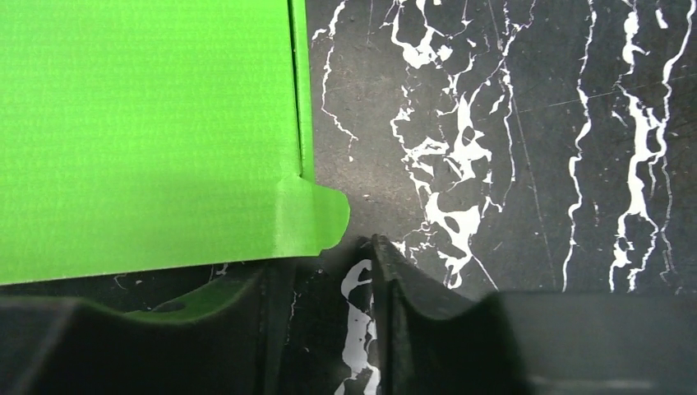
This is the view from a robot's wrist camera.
Prompt: How far does the bright green thin-card paper box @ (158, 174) lie from the point of view of this shot? In centimetres, please. Digits only.
Response: 10.8

Prompt: Lateral shift needed to align the end effector with the bright green thin-card paper box? In centimetres, please. Digits only. Positive means right.
Response: -5.0

